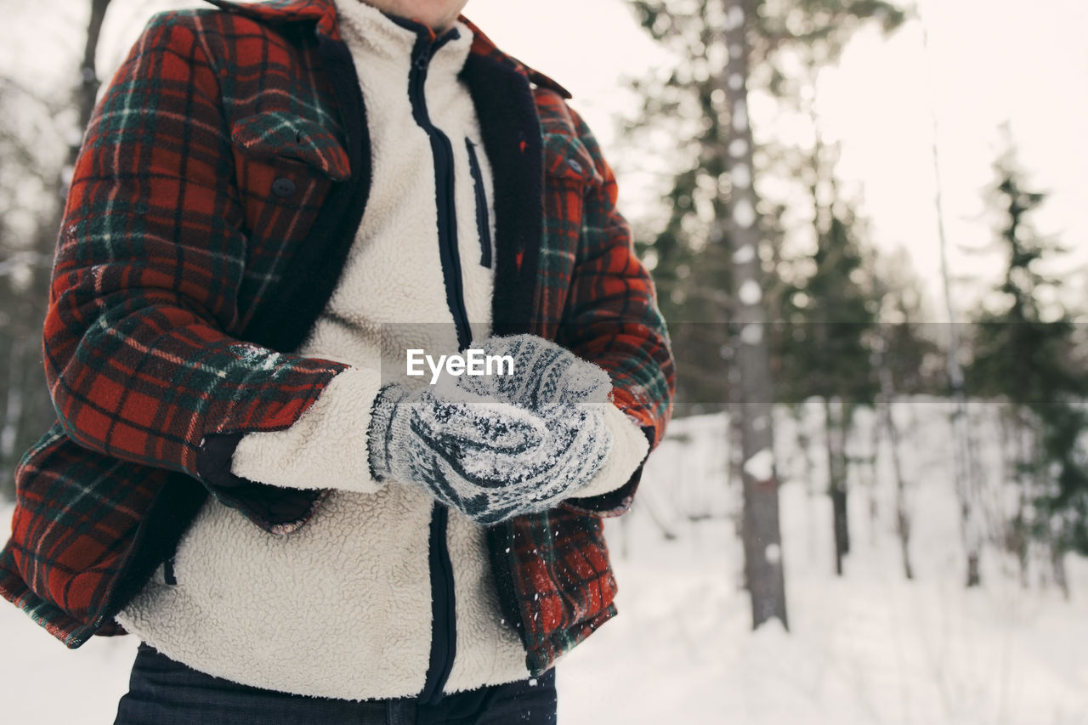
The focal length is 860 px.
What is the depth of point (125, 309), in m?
0.683
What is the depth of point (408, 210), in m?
0.875
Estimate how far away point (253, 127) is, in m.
0.793
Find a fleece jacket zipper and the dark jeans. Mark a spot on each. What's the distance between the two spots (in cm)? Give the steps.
Fleece jacket zipper: pixel (462, 337), depth ≈ 86.6 cm
Dark jeans: pixel (261, 705), depth ≈ 76.8 cm
Gap across the image ≈ 37.4 cm
Depth gap = 86.6 - 76.8 = 9.8 cm
Total distance = √(gap across the image² + depth gap²) = √(37.4² + 9.8²) = 38.7 cm
